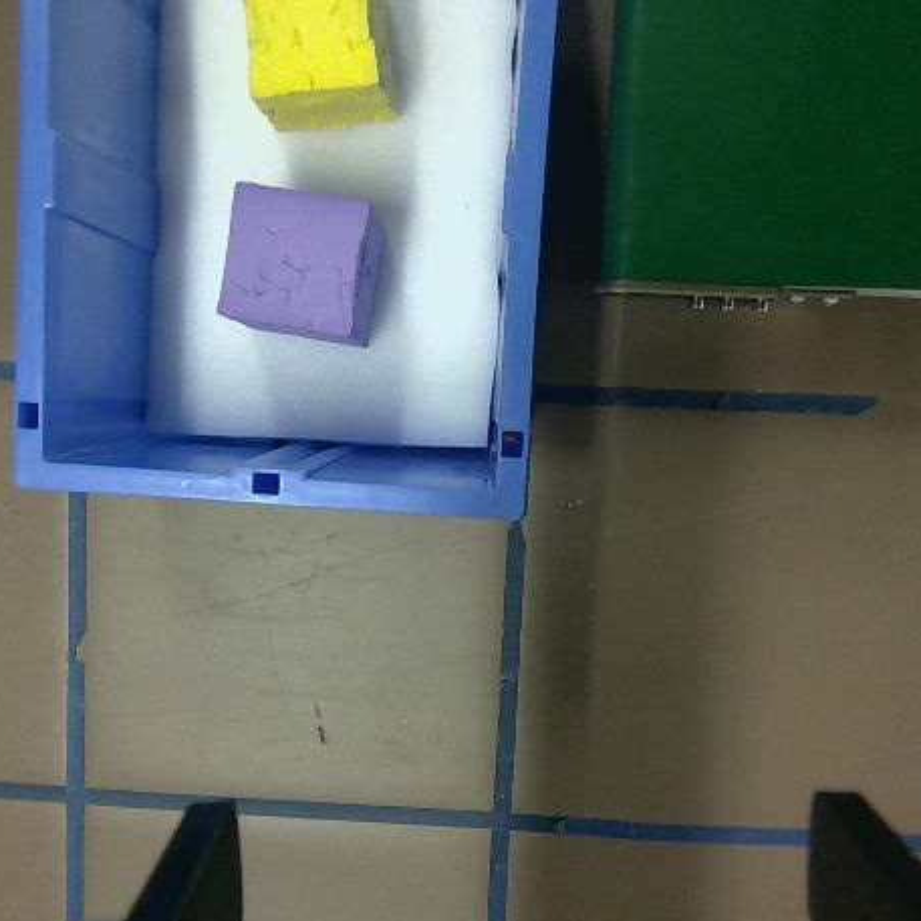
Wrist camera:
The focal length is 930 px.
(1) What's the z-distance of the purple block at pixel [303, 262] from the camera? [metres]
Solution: 0.431 metres
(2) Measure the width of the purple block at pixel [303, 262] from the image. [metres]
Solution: 0.071 metres
